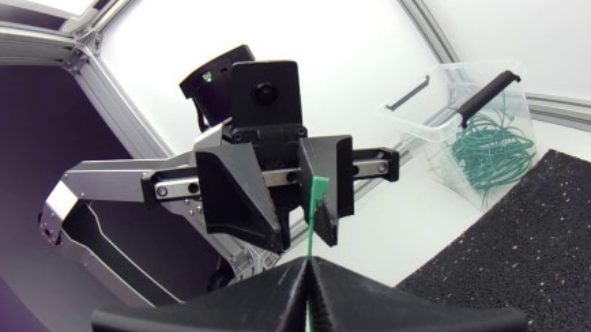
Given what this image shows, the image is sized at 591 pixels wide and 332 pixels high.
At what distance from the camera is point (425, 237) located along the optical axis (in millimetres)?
469

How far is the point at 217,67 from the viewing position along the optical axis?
0.26 metres

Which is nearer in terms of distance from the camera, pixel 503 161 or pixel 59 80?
pixel 503 161

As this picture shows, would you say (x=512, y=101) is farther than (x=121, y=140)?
No

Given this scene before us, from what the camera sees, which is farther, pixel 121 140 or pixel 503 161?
pixel 121 140

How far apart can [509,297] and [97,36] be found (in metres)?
0.95

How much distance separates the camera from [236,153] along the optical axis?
0.16 m

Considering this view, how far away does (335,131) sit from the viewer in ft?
2.45

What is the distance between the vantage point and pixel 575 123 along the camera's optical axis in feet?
1.20

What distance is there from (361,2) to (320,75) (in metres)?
0.22

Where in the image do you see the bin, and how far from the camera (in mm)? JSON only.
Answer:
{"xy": [462, 124], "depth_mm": 335}

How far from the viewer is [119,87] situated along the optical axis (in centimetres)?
66.5

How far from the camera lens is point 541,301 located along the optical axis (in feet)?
0.73

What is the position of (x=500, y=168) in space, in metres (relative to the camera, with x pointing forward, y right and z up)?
(0.409, 0.320, 0.001)

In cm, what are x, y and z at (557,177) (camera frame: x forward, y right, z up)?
(32.5, 37.3, -1.1)

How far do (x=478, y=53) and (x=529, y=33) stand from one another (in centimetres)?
19.6

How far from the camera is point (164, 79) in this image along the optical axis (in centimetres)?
68.7

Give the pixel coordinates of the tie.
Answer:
(319, 187)

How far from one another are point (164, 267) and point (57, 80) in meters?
1.06
